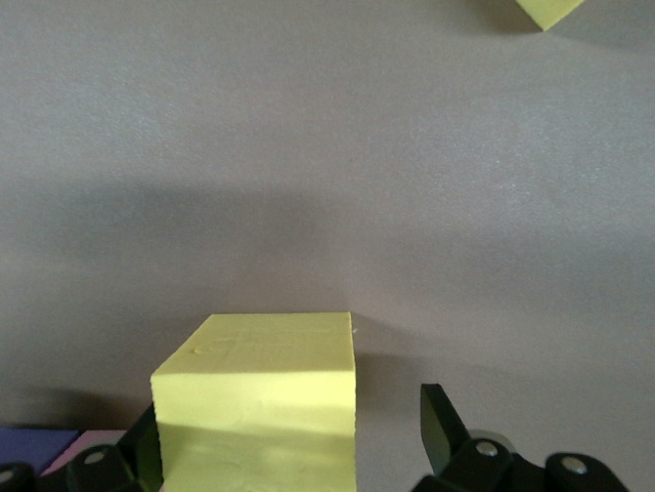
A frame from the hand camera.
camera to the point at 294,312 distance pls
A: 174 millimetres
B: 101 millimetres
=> A
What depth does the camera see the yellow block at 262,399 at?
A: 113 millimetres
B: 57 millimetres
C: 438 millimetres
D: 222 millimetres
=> A
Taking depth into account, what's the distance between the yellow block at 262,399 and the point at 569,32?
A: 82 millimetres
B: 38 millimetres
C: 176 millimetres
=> C
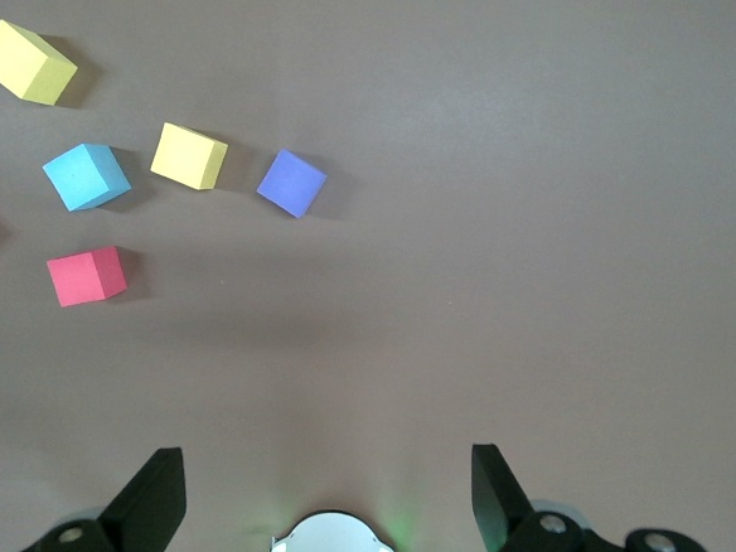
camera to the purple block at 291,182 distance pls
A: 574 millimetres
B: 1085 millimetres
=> A
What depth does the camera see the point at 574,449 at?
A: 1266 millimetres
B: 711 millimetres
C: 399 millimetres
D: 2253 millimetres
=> B
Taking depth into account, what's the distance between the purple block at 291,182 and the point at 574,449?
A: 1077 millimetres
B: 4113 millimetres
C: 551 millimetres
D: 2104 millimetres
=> C
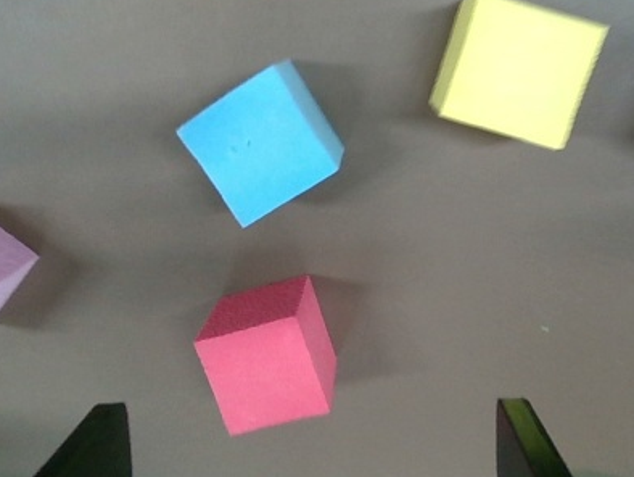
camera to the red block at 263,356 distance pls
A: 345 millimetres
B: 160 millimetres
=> A
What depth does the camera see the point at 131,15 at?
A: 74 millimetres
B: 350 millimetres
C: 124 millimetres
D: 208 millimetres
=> B
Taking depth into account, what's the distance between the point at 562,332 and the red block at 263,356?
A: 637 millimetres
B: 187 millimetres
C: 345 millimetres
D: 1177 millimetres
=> B
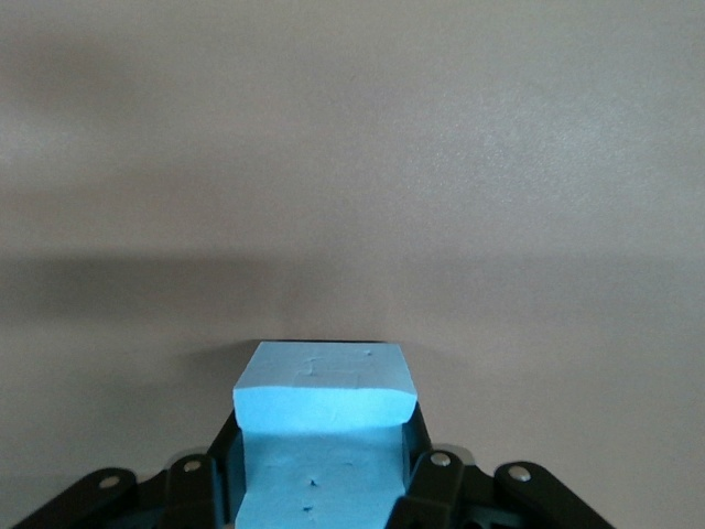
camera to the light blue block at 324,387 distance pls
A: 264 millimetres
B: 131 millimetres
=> B
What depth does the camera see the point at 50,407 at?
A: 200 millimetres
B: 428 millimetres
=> A
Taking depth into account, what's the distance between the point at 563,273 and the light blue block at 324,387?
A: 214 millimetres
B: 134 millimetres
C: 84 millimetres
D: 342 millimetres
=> B
